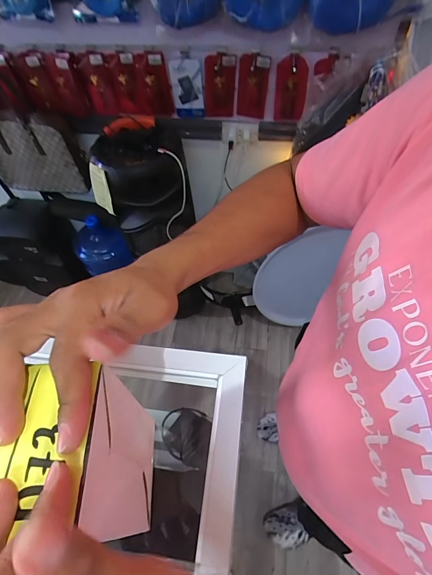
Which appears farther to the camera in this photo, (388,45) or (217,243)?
(388,45)

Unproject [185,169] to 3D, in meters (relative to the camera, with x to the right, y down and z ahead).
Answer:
(-0.087, -0.333, 0.900)

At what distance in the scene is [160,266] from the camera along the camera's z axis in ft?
0.894

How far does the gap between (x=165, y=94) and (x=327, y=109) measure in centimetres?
45.3

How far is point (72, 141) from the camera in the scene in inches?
37.83

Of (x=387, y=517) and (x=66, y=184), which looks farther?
(x=66, y=184)

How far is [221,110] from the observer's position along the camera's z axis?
0.946 meters

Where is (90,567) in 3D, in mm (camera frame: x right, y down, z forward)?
(-52, 116, 132)

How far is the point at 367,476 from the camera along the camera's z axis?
0.803ft

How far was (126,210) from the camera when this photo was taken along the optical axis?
3.068 ft

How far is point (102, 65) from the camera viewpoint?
813 mm

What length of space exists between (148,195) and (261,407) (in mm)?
993

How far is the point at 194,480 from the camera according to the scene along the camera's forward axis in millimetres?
508

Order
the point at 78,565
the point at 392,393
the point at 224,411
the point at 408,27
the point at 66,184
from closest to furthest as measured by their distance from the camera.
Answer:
the point at 78,565 < the point at 392,393 < the point at 224,411 < the point at 408,27 < the point at 66,184

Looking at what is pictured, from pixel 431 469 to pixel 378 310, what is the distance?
0.101 meters

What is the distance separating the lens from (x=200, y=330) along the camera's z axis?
153.2cm

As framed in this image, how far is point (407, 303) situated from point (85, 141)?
121.3cm

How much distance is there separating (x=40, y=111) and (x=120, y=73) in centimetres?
27.9

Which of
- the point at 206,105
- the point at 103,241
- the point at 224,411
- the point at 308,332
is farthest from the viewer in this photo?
the point at 103,241

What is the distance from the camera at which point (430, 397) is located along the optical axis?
0.634 ft

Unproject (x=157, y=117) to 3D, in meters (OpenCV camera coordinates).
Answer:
(-0.175, -0.511, 0.954)

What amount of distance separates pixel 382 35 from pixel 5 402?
101.3 centimetres

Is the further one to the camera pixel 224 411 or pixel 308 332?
pixel 308 332
